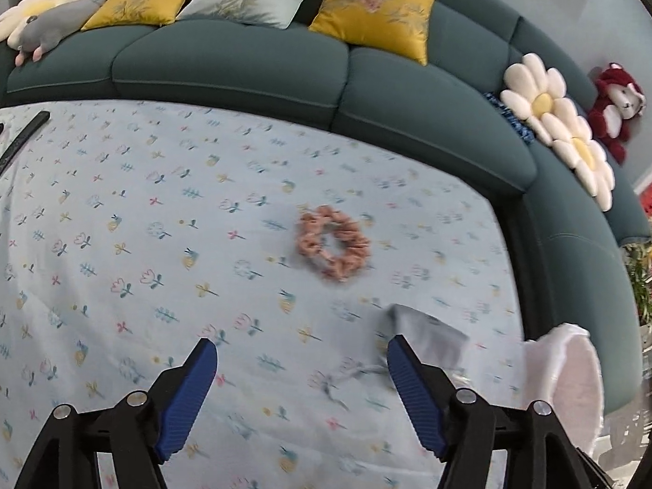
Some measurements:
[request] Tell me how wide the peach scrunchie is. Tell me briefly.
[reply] It measures about 3.2 inches.
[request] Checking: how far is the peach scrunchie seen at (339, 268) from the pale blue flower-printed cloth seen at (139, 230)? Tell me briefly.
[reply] I'd say 7.9 inches.
